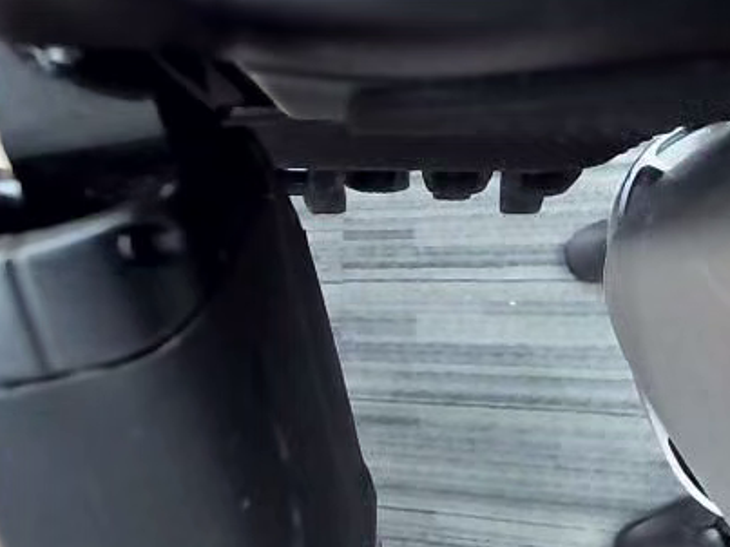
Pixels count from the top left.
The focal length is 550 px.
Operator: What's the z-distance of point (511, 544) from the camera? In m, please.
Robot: about 0.545 meters
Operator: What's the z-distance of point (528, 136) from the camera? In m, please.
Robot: about 0.067 meters
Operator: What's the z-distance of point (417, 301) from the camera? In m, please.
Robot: about 0.608 meters
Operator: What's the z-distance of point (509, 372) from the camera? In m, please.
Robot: about 0.567 meters
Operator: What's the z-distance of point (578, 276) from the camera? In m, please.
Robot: about 0.557 meters
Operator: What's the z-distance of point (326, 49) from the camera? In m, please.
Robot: about 0.048 meters
